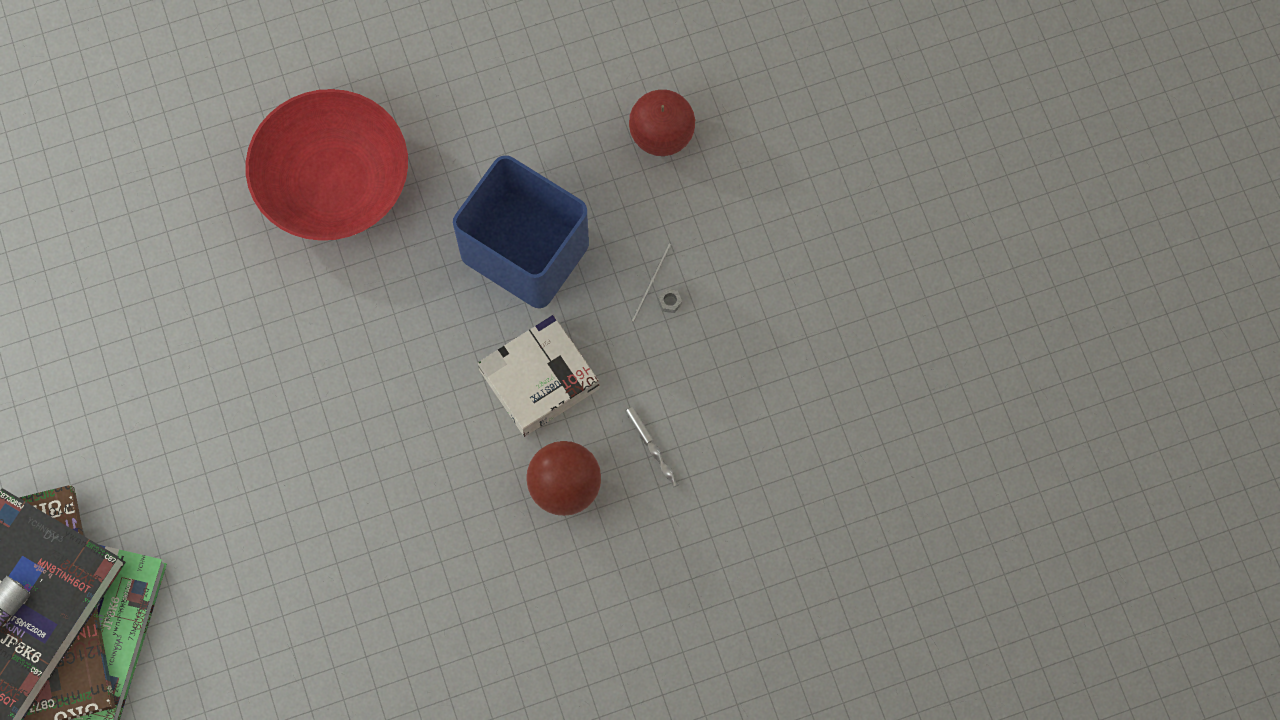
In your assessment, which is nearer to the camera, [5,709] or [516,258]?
[5,709]

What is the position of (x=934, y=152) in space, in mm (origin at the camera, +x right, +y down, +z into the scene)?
(281, -198, 1887)

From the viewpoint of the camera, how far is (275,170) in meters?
1.862

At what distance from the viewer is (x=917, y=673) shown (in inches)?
68.82

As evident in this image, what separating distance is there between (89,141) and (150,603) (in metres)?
0.453

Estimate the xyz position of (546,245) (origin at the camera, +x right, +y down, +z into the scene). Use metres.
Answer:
(-0.088, -0.107, 1.855)

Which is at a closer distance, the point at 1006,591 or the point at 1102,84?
the point at 1006,591

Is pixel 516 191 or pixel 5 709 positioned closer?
pixel 5 709

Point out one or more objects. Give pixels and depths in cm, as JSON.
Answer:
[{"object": "bowl", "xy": [326, 164], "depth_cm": 187.5}, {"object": "ball", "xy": [563, 478], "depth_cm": 172.8}]

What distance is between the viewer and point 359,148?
6.166 feet

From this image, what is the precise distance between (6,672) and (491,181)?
602 millimetres

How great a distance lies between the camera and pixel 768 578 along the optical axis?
69.73 inches

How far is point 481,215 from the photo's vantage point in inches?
72.39

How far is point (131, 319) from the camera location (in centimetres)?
183.5

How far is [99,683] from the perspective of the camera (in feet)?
5.598

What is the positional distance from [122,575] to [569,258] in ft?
1.603

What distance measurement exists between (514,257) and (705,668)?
0.421 meters

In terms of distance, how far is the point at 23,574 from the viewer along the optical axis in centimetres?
170.6
